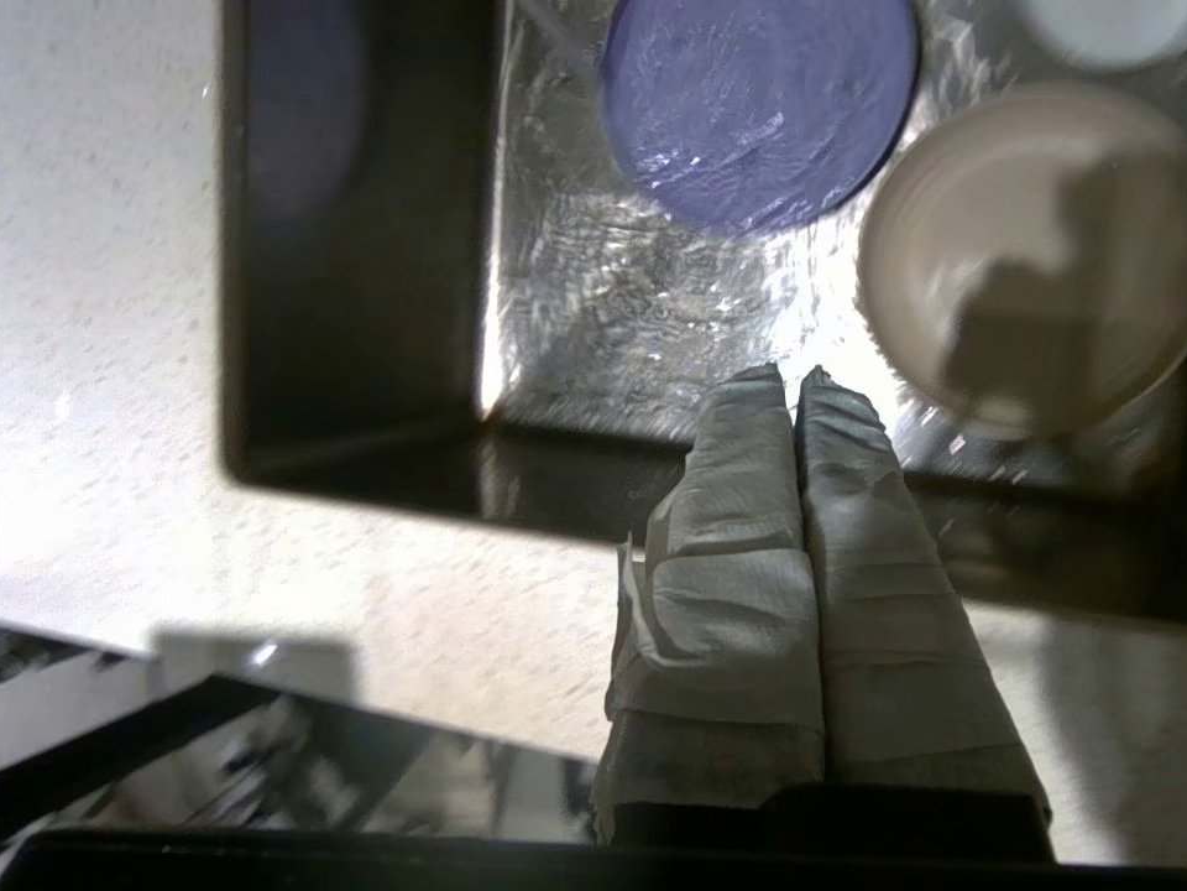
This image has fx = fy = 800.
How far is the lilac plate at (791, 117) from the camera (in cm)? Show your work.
Physical size ≈ 19.7 cm
Edge pixels: (601, 117), (906, 117)
Size in the image = 906 - 601 = 305 px
Depth = focal length × physical size / size in the image = 800 × 19.7 / 305 = 51.7 cm
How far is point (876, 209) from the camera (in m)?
0.490
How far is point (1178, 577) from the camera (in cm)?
34.7
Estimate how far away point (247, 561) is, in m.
0.389
